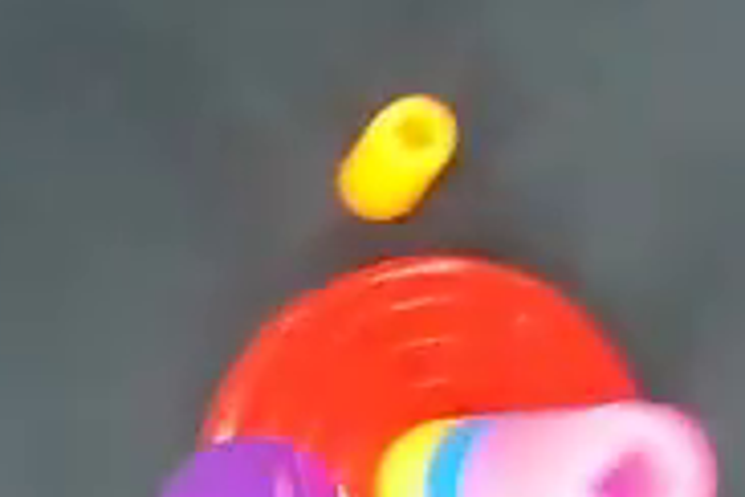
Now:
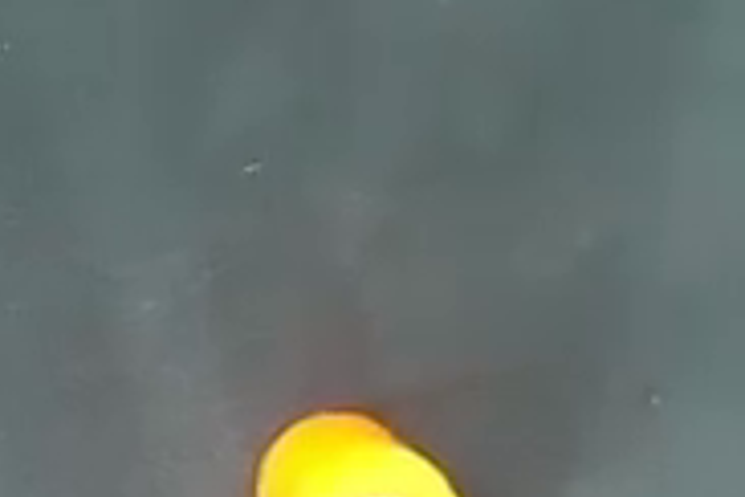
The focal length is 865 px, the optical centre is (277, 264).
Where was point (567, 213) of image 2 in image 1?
[451, 33]
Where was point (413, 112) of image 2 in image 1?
[362, 6]
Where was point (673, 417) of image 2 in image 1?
[538, 113]
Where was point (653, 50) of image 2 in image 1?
out of view
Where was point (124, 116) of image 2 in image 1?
[226, 40]
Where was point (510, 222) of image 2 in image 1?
[425, 43]
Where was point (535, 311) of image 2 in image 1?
[450, 79]
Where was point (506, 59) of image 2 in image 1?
out of view
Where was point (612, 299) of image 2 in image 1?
[486, 66]
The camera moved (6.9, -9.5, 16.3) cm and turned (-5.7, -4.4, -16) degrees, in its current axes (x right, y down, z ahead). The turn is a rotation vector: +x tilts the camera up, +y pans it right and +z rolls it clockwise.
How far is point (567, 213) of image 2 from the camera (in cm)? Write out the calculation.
Same point in image 1: (451, 33)
Lens distortion: too large to triangulate
Depth: about 17.8 cm
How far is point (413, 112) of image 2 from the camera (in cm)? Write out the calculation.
Same point in image 1: (362, 6)
Lens distortion: too large to triangulate
Depth: about 18.0 cm
